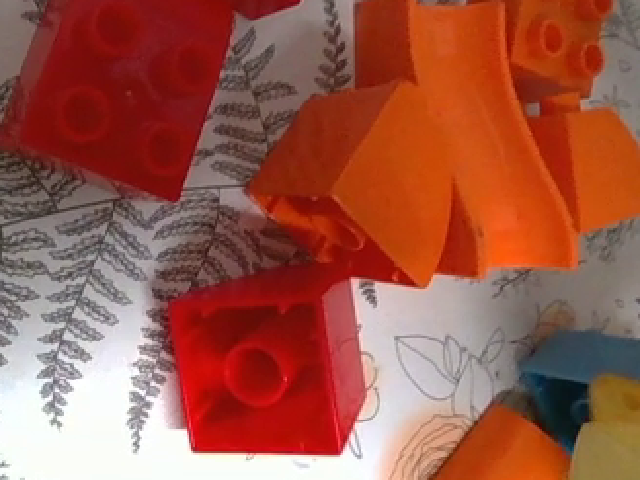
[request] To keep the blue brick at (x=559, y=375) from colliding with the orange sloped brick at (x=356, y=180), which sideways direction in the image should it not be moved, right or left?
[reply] left
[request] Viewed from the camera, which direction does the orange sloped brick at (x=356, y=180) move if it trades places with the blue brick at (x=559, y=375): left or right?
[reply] right
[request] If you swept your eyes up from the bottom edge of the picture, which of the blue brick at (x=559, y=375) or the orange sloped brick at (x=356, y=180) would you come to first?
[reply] the blue brick
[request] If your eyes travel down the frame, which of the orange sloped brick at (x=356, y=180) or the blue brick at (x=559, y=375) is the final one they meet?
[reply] the blue brick
